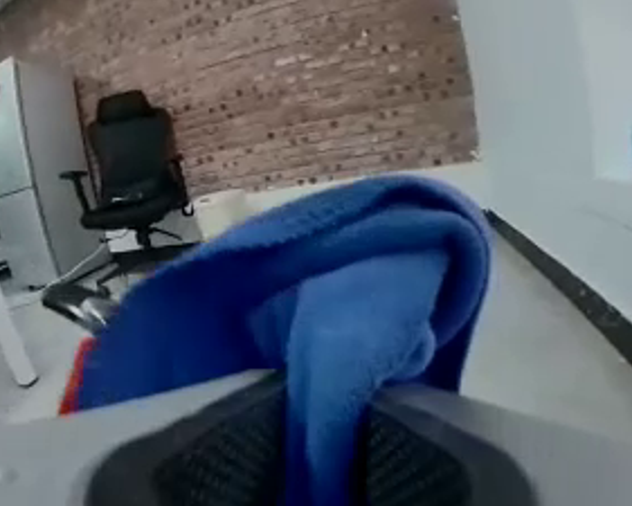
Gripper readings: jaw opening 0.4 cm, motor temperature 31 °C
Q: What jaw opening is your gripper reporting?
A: My gripper is reporting a jaw opening of 0.4 cm.
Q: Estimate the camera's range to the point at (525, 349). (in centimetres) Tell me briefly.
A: The point at (525, 349) sits about 74.4 centimeters away.
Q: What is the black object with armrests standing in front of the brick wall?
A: It is an office chair.
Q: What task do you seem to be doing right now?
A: Picking up or folding a cloth
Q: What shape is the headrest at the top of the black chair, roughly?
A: A rounded rectangle
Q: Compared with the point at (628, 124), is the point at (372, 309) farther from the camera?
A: No
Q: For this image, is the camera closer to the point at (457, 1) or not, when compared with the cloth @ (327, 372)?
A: No
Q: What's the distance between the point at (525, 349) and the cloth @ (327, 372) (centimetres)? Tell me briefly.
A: Roughly 84.6 centimeters in a straight line.
